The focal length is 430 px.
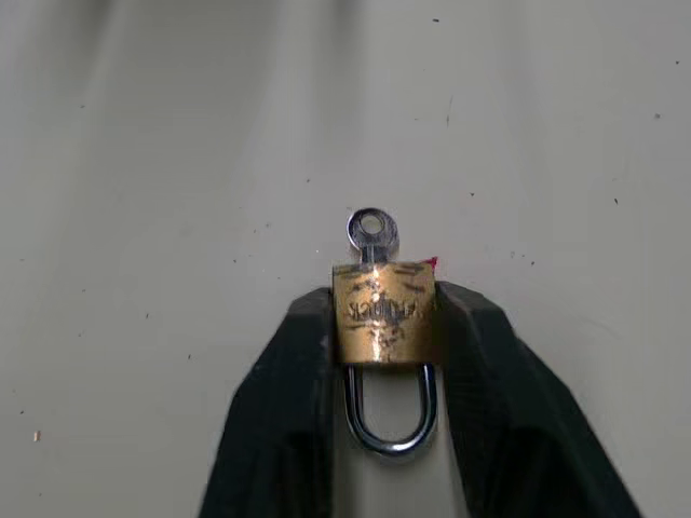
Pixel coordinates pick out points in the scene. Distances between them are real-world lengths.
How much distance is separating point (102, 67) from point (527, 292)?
0.494ft

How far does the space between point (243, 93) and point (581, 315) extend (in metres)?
0.118

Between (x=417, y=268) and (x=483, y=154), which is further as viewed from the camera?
(x=483, y=154)

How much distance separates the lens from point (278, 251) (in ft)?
0.377

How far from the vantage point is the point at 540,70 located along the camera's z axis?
13.5 cm

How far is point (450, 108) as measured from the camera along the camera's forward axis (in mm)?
130

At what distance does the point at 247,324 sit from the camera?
0.353ft

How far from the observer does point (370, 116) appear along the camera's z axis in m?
0.131

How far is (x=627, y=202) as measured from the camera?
11.8cm

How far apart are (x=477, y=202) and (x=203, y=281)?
7.8cm

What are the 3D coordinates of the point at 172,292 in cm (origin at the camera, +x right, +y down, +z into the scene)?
(-4.4, 0.9, 11.1)

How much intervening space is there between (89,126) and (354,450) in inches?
4.84

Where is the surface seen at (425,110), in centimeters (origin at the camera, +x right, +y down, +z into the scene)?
(2.6, -4.5, 13.0)

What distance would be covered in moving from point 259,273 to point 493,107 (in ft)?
0.285

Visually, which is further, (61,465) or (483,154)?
(483,154)

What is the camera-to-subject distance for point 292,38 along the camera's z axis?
0.144 meters

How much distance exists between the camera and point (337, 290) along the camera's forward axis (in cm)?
9.8

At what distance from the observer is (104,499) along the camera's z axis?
0.093 metres

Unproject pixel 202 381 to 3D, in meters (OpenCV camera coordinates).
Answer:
(-0.033, 0.030, 0.103)

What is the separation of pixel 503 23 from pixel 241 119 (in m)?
0.094

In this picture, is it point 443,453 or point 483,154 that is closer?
point 443,453
